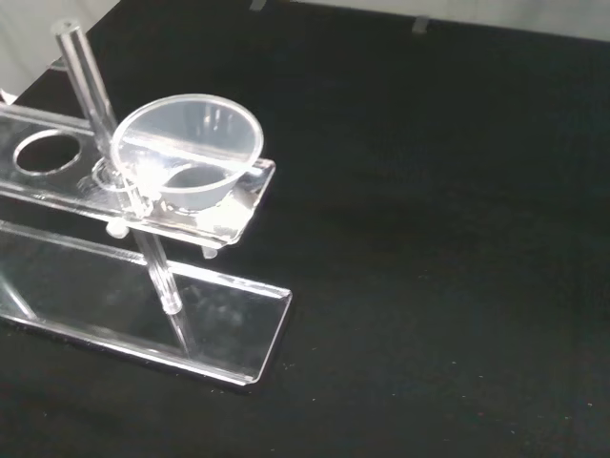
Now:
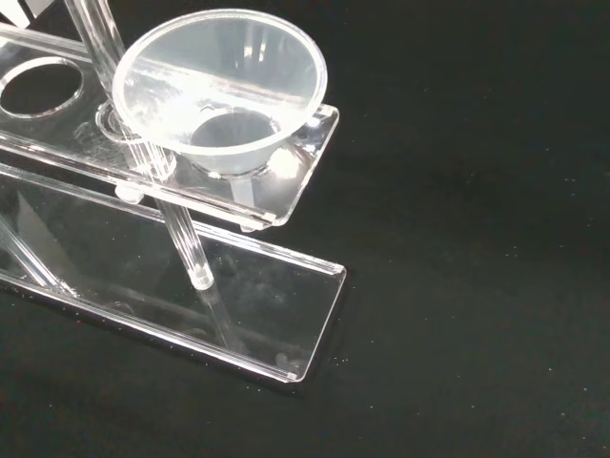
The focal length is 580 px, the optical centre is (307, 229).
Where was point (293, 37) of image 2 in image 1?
[238, 113]
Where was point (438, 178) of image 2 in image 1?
[366, 219]
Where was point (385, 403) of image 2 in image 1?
[324, 396]
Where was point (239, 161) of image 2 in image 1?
[201, 198]
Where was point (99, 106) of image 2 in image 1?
[95, 165]
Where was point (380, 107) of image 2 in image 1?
[318, 164]
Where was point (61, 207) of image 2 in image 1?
[49, 253]
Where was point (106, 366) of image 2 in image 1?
[92, 381]
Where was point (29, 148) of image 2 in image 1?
[41, 197]
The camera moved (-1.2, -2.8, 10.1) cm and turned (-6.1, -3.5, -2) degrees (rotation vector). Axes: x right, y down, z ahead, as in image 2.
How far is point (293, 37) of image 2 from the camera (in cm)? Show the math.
Same point in image 1: (238, 113)
Lens distortion: small
Without the rotation = (238, 113) rotated by (6.1, 3.5, 2) degrees = (278, 46)
Disparity in x = 278 - 293 = -15 px
Pixels from centre = 278 - 307 = -29 px
Depth = (focal length * move right - pixels from centre * move ahead) / disparity = (580 * (-1.2) - (-29) * 10.1) / (-15) = (-696 - (-292.9)) / (-15) = -403.1 / (-15) = 26.9 cm
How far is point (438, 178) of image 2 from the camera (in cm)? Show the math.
Same point in image 1: (366, 219)
Lens distortion: small
Without the rotation = (366, 219) rotated by (6.1, 3.5, 2) degrees = (404, 159)
Disparity in x = 404 - 438 = -34 px
Pixels from centre = 404 - 307 = 97 px
Depth = (focal length * move right - pixels from centre * move ahead) / disparity = (580 * (-1.2) - 97 * 10.1) / (-34) = (-696 - 979.7) / (-34) = -1675.7 / (-34) = 49.3 cm
